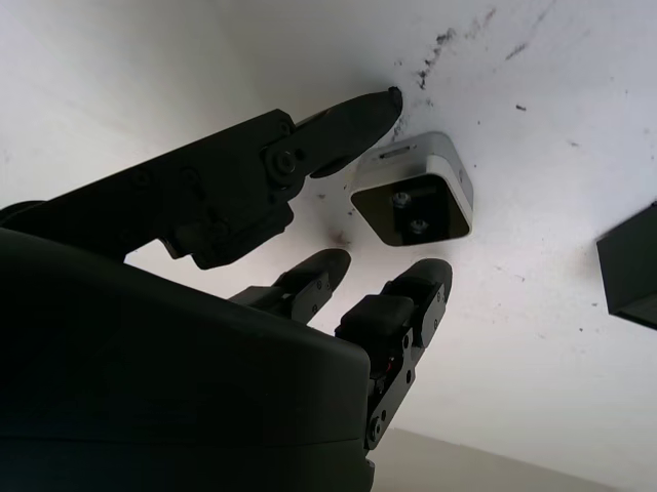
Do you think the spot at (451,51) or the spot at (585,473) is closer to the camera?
the spot at (451,51)
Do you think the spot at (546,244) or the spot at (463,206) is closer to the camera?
the spot at (463,206)
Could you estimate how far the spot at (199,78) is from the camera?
roughly 16.4 cm
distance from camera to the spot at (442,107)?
roughly 14.9 cm
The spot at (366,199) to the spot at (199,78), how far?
roughly 8.4 cm
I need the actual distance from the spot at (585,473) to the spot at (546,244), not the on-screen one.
roughly 49.7 cm
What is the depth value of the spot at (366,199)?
roughly 16.2 cm
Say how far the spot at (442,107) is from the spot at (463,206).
roughly 3.9 cm
